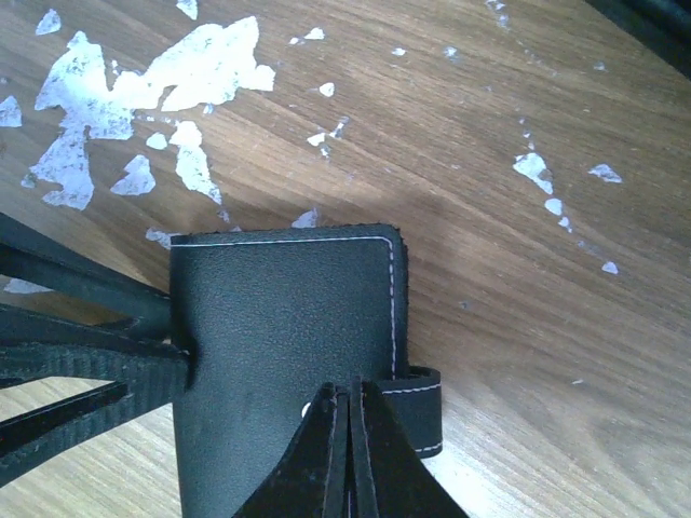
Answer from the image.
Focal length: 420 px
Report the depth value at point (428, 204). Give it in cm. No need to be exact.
Around 13 centimetres.
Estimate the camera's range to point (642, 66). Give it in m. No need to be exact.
Around 0.11 metres.
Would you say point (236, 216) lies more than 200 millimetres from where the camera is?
No.
